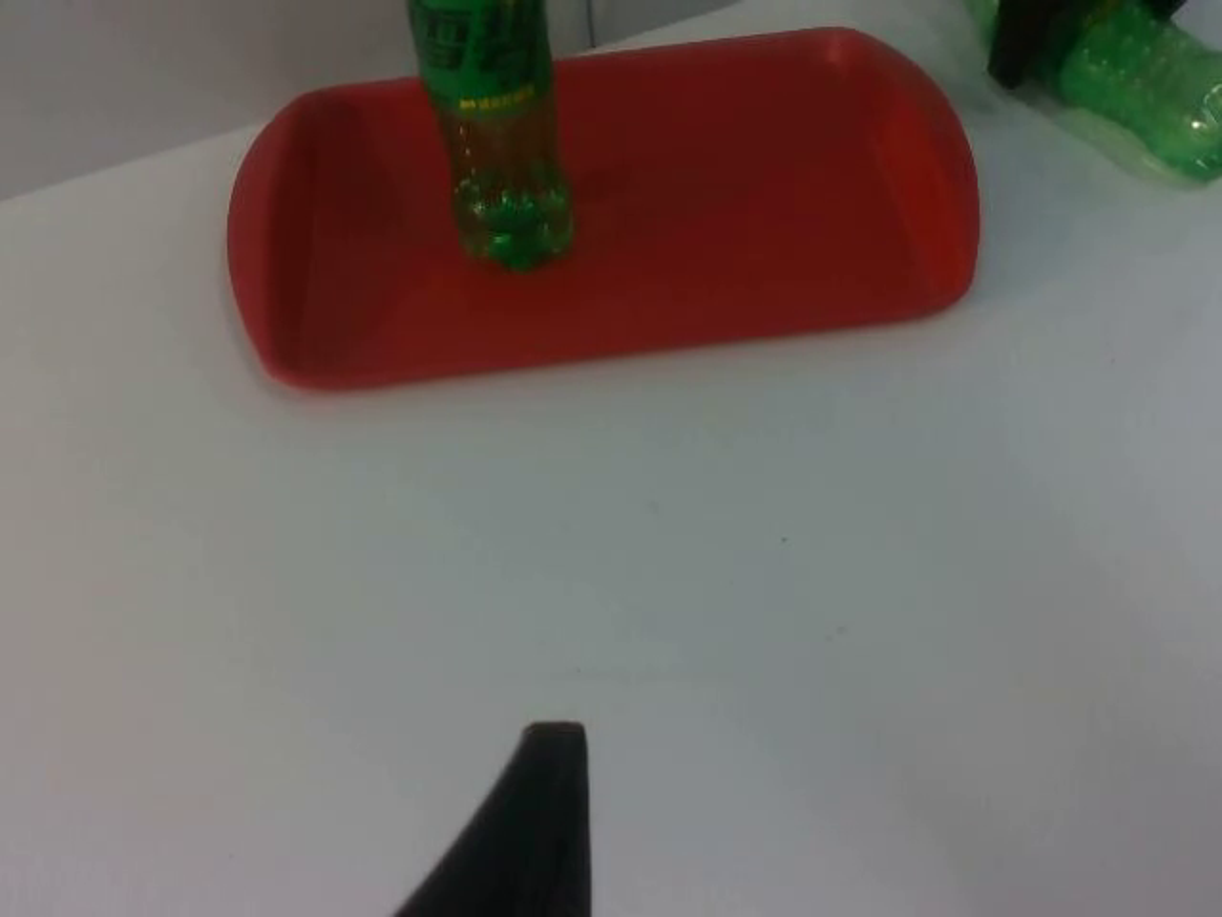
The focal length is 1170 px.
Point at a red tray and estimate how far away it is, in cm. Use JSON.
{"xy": [774, 186], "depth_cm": 64.7}
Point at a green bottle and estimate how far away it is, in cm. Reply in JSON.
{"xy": [1131, 67], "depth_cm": 62.4}
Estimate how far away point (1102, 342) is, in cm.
55.7
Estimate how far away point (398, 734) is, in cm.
44.8
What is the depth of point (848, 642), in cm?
46.1
